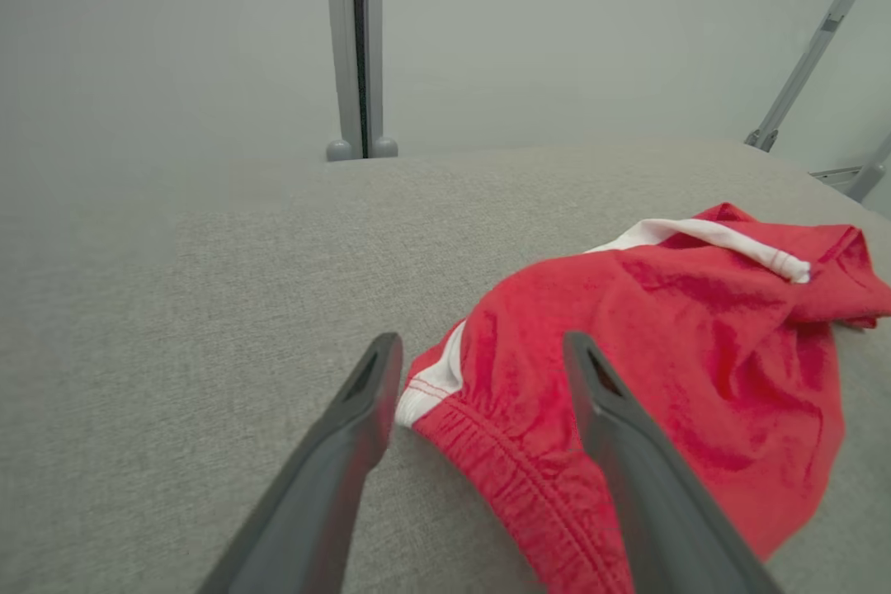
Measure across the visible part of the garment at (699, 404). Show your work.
Physical span ≈ 13.9 cm
Edge pixels: (566, 256), (804, 522)
Span in the image = √((804 - 566)² + (522 - 256)²) = 357 px
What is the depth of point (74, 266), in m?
0.210
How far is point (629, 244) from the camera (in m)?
0.258
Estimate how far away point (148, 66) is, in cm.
45.9
